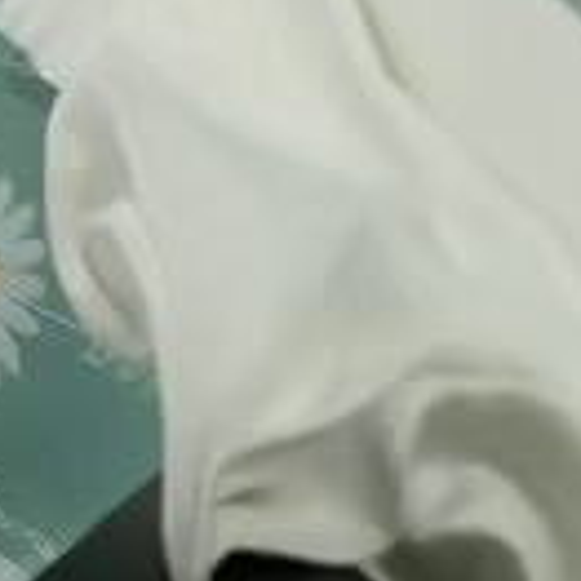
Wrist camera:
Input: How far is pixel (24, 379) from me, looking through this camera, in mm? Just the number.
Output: 530
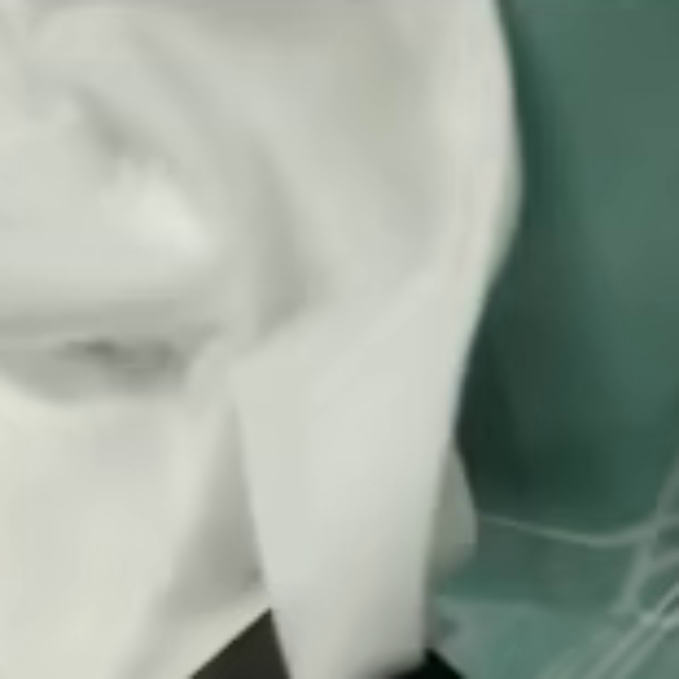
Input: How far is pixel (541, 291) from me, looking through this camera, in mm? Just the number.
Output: 153
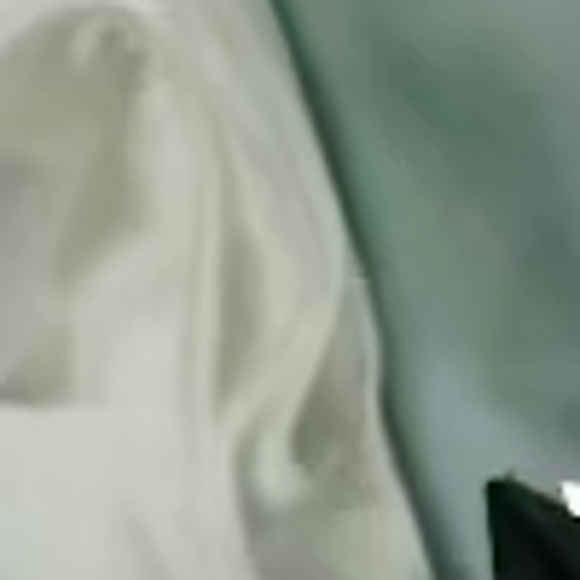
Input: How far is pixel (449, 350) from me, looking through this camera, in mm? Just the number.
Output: 196
